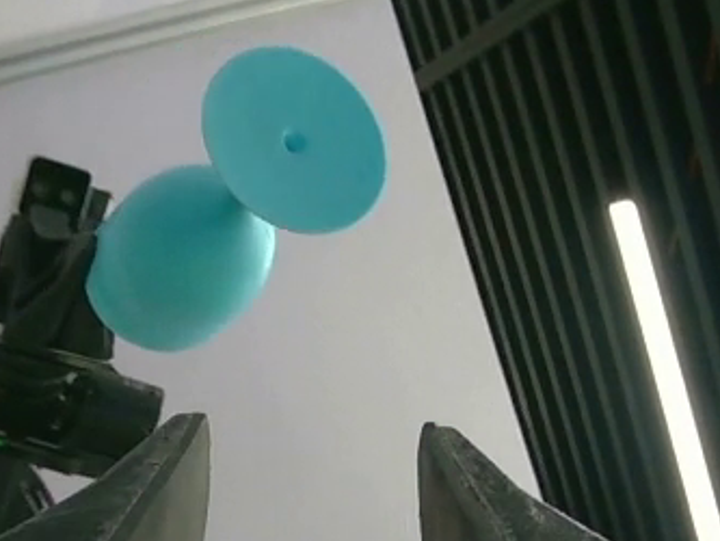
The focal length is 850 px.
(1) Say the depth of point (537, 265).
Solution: 3160 millimetres
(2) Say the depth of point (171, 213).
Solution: 385 millimetres
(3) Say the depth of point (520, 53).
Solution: 2857 millimetres
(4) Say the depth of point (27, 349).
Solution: 454 millimetres
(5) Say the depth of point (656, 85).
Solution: 2399 millimetres
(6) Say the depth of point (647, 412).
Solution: 2832 millimetres
